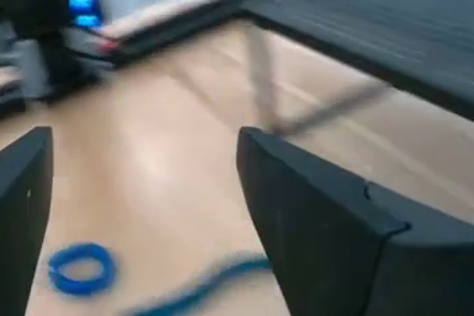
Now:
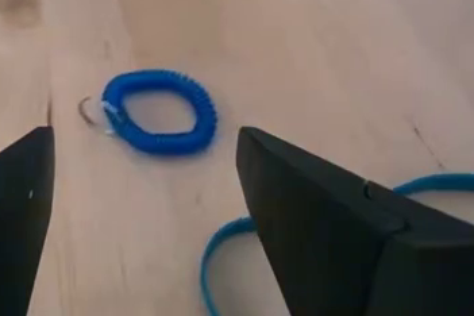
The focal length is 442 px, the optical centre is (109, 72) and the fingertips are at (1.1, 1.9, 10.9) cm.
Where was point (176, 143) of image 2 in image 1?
[92, 285]
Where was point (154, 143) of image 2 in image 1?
[78, 286]
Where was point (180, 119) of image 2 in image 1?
[95, 271]
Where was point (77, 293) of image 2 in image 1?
out of view
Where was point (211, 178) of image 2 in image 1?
[119, 303]
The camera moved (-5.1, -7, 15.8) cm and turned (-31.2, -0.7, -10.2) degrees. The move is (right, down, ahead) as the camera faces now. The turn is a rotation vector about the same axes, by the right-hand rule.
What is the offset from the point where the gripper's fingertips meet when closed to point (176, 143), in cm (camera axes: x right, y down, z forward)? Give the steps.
Match in image 1: (92, 285)
Lens distortion: small
Corrected for the turn = (92, 285) rotated by (31.2, 0.7, 10.2) degrees = (85, 26)
Shift in y = 26 - 143 = -117 px
Pixels from centre = 26 - 72 = -46 px
Depth = (focal length * move down - pixels from centre * move ahead) / shift = (442 * (-7) - (-46) * 15.8) / (-117) = (-3094 - (-726.8)) / (-117) = -2367.2 / (-117) = 20.2 cm
Right of the camera = (x - centre x) * depth / focal length = (176 - 109) * 20.2 / 442 = 3.1 cm
Down from the camera = (y - centre y) * depth / focal length = (143 - 72) * 20.2 / 442 = 3.2 cm
Offset = (right, down, depth) - fingertips = (3.1, 3.2, 20.2) - (1.1, 1.9, 10.9) = (2.0, 1.3, 9.3) cm
Is that point where the fingertips would close? no
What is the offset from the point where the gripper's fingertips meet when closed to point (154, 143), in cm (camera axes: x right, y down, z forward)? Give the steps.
Match in image 1: (78, 286)
Lens distortion: small
Corrected for the turn = (78, 286) rotated by (31.2, 0.7, 10.2) degrees = (73, 24)
Shift in y = 24 - 143 = -119 px
Pixels from centre = 24 - 72 = -48 px
Depth = (focal length * move down - pixels from centre * move ahead) / shift = (442 * (-7) - (-48) * 15.8) / (-119) = (-3094 - (-758.4)) / (-119) = -2335.6 / (-119) = 19.6 cm
Right of the camera = (x - centre x) * depth / focal length = (154 - 109) * 19.6 / 442 = 2.0 cm
Down from the camera = (y - centre y) * depth / focal length = (143 - 72) * 19.6 / 442 = 3.1 cm
Offset = (right, down, depth) - fingertips = (2.0, 3.1, 19.6) - (1.1, 1.9, 10.9) = (0.9, 1.2, 8.7) cm
Is that point where the fingertips would close? no
